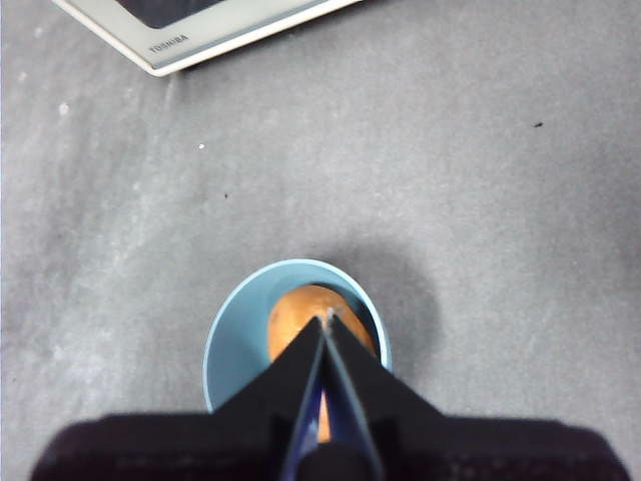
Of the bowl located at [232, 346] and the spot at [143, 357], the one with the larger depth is the spot at [143, 357].
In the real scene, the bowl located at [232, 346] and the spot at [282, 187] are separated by 134 mm, point to point.
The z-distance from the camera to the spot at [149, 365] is 374 mm.
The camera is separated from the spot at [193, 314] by 370 mm.
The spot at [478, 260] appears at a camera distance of 283 mm.
